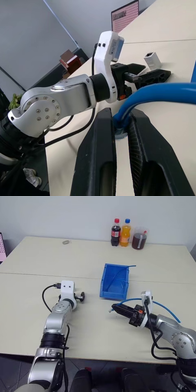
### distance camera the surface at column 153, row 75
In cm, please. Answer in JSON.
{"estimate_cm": 26.6}

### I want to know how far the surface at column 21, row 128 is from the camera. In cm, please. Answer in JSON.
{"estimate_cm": 22.9}

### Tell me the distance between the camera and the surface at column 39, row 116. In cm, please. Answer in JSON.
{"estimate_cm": 22.9}

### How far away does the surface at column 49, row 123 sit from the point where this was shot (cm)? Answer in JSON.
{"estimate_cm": 24.1}

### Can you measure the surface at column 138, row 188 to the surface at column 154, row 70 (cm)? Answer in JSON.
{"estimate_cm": 23.5}

